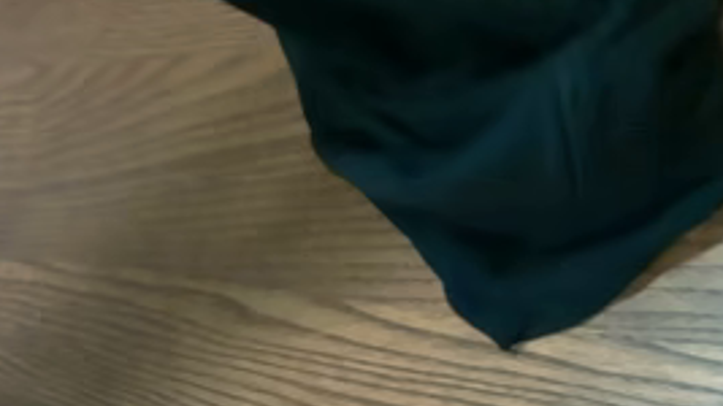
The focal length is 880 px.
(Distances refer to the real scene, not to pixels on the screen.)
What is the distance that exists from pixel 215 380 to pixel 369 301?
0.087 meters

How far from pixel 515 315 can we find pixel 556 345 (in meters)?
0.018

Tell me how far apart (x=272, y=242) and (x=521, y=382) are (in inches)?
5.81

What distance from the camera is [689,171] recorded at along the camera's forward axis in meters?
0.284

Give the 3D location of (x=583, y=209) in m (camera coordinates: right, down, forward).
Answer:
(0.075, 0.002, 0.288)

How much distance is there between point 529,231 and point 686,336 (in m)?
0.064

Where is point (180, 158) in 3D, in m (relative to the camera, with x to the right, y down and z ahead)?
(-0.090, -0.023, 0.475)

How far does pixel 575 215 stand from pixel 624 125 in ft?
0.120

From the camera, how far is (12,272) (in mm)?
530

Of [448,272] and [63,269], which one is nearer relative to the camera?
[448,272]

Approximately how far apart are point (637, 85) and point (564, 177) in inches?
1.47

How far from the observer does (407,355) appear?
34.7 centimetres

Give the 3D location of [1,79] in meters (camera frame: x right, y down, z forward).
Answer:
(-0.226, -0.079, 0.611)

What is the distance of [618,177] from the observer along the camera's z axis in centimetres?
28.1

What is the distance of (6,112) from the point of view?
1.951ft

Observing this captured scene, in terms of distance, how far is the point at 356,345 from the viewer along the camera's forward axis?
1.197 ft

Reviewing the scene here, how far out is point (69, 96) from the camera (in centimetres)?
55.7

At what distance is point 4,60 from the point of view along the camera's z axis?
0.618m

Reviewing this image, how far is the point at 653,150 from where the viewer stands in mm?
278
